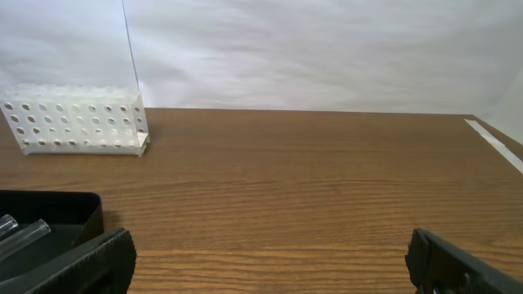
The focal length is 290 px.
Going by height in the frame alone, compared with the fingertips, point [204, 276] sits lower.
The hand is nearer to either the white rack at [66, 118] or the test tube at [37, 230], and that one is the test tube.
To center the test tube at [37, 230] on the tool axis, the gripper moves 26.0 cm left and 14.3 cm down.
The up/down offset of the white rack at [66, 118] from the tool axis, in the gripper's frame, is 7.1 cm down.
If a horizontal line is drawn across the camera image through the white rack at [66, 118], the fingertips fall below it.
